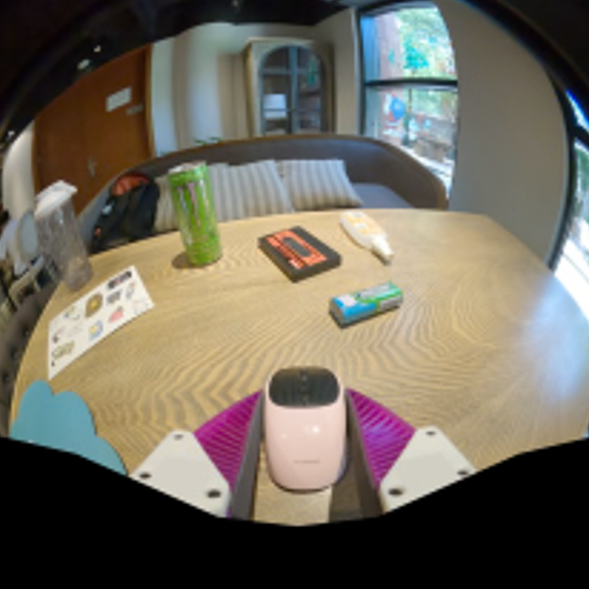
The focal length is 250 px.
which is nearer, point (367, 370) or point (112, 327)
The nearer one is point (367, 370).
Depth difference? point (264, 233) vs. point (250, 338).
18.1 centimetres farther.
Check: point (110, 441) nearer than 29 centimetres to camera?
yes
Camera-to-point (341, 247) range?
Around 39.2 centimetres.
Estimate depth: point (467, 215).
Its depth is about 55.1 centimetres.
Estimate, in the real 3D scene, the distance from point (264, 233) to point (110, 441).
Roughly 39.7 centimetres in a straight line.
